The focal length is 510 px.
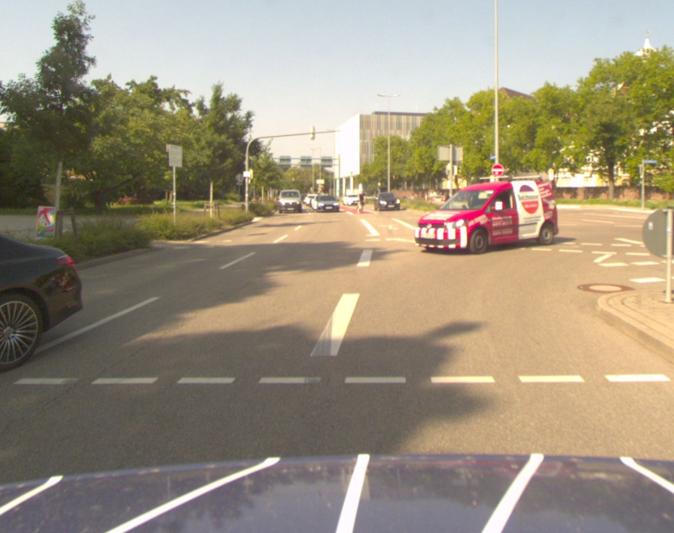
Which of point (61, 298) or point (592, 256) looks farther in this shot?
point (592, 256)

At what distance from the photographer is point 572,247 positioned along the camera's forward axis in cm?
1375

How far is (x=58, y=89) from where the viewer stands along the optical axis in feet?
36.8

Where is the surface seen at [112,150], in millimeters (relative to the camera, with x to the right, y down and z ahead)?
(-12220, -6492, 28386)

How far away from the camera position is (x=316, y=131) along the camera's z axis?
3285 centimetres

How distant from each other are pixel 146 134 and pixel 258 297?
950 inches

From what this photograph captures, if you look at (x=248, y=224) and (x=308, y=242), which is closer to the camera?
(x=308, y=242)

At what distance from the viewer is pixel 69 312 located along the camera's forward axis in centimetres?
568

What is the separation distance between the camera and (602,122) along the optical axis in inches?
1729

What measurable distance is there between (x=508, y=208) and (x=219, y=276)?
7020 mm

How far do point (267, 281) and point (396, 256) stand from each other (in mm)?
4160

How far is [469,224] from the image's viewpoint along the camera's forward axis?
12.1 meters

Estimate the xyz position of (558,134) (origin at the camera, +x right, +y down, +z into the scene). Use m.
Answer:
(28.98, -17.08, 63.27)

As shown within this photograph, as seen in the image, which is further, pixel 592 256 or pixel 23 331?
pixel 592 256

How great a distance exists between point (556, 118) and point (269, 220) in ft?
162

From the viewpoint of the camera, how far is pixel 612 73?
5826cm

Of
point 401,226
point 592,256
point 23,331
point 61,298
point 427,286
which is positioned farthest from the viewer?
point 401,226

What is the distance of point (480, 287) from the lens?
8.73 m

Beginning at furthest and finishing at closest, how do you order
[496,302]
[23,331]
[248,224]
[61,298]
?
[248,224] > [496,302] > [61,298] > [23,331]

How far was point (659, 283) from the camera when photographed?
840 cm

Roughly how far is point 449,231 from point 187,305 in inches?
265

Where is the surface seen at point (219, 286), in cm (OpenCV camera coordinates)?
(-211, 32, 977)

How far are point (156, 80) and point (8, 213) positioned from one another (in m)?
18.1
